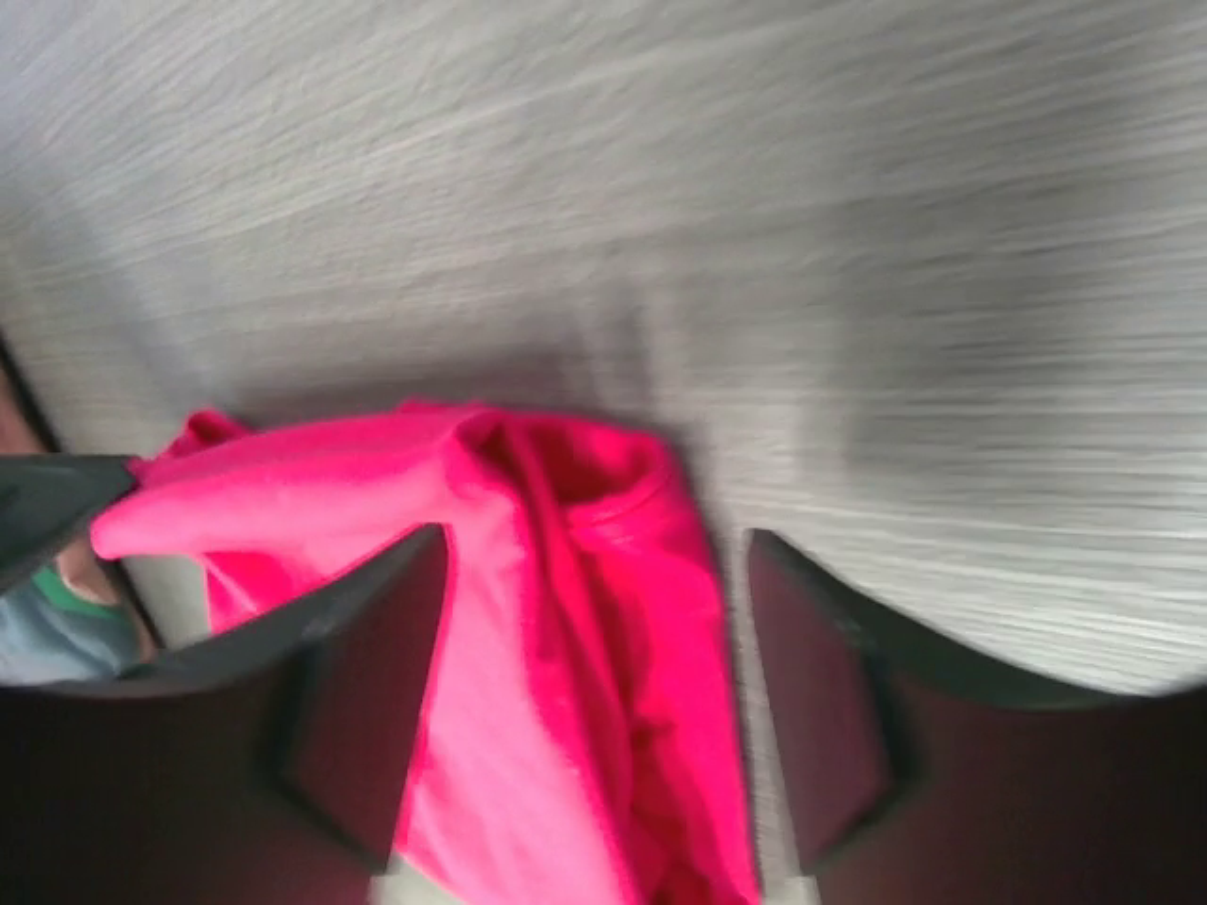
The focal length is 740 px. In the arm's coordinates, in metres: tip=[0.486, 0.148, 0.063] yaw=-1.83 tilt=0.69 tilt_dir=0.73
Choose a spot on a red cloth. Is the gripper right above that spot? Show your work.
Red cloth: pixel (568, 660)
Where the gripper would land: (694, 456)
Gap right in the image ≈ -0.013 m
Gap up in the image ≈ -0.047 m
Image right, in the arm's axes = (cos(yaw), sin(yaw)) = (cos(-1.83), sin(-1.83)) = (-0.256, -0.967)
Image up, in the arm's axes = (-sin(yaw), cos(yaw)) = (0.967, -0.256)
Move = gap right × image right + gap up × image up = -0.013 × (-0.256, -0.967) + (-0.047) × (0.967, -0.256) = (-0.042, 0.025) m
New position = tip + move = (0.486, 0.148) + (-0.042, 0.025) = (0.444, 0.173) m
Length of the move = √((-0.042)² + 0.025²) = 0.049 m
Lined up (within 0.02 m)? 0.049 ≥ 0.02, so no
